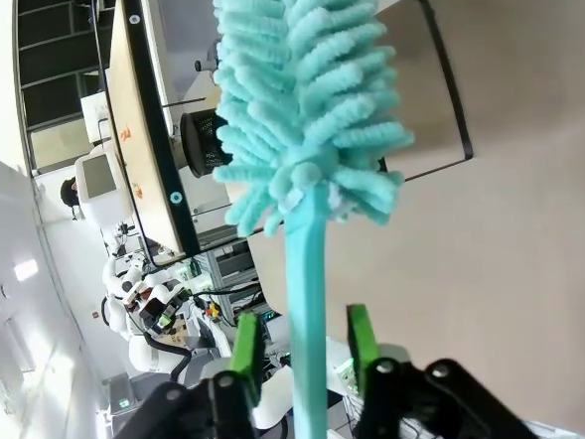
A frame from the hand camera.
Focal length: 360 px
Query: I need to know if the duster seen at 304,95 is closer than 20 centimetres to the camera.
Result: yep
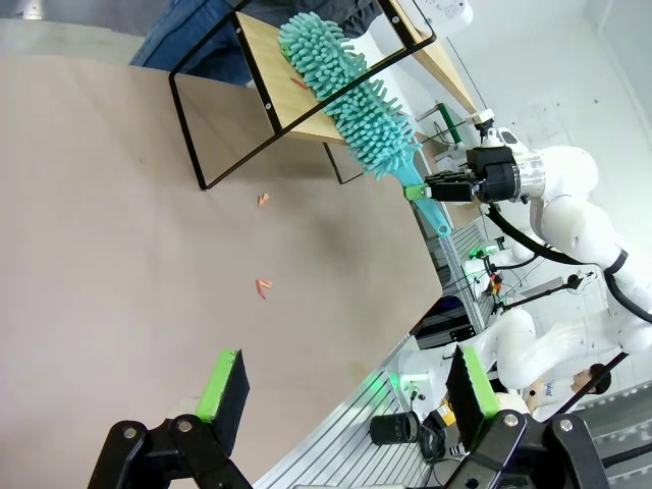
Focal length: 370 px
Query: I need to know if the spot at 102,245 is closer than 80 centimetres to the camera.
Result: yep
